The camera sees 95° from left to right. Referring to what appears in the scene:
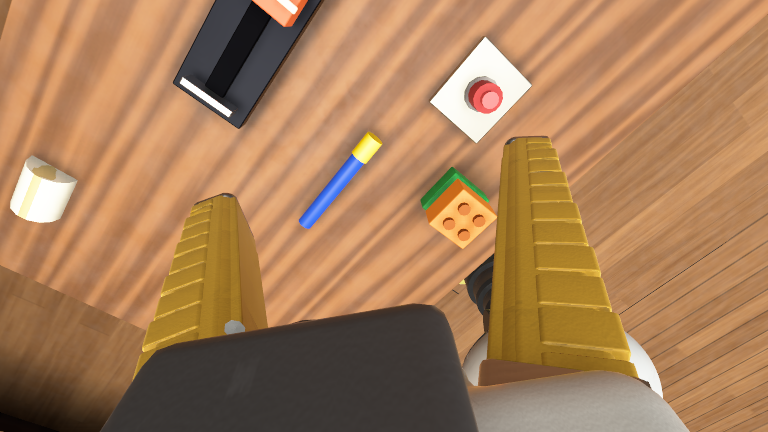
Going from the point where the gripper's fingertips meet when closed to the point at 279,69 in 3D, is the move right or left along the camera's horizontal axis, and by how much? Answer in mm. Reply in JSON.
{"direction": "left", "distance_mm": 124}

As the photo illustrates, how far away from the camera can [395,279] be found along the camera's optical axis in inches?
24.19

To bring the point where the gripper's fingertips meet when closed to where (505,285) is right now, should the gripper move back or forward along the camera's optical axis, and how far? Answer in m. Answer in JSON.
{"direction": "back", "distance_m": 0.087}

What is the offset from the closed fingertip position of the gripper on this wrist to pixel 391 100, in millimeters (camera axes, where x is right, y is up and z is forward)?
(16, 141, 302)

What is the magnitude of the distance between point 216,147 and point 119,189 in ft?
0.544

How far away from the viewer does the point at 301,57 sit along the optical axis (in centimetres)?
44.3

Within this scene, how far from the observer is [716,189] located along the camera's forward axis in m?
1.395

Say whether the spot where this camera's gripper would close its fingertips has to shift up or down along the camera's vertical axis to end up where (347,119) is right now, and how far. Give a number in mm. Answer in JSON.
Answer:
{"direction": "up", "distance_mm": 119}

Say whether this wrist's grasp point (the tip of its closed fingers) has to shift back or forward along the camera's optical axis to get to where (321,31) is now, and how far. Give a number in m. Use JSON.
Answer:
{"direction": "forward", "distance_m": 0.261}

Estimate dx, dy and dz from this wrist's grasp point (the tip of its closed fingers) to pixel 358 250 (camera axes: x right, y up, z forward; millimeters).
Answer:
(-36, -68, 415)

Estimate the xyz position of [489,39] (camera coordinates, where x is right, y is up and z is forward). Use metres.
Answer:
(0.130, 0.218, 0.439)

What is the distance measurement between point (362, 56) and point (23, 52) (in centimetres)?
41.0

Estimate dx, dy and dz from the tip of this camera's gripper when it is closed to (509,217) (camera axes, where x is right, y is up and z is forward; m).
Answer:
(0.042, -0.012, -0.064)

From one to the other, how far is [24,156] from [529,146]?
65.9 cm

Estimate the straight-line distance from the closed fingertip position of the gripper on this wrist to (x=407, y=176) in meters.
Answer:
0.360

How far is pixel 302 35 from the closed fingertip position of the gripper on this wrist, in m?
0.347

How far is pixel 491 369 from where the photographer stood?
6.0 centimetres

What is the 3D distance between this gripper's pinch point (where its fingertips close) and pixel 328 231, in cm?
40.6

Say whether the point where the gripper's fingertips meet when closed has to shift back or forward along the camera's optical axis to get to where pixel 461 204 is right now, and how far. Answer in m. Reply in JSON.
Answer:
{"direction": "forward", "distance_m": 0.289}

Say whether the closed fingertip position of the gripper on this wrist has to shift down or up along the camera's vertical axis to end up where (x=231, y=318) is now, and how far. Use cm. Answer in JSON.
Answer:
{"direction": "down", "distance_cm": 3.7}
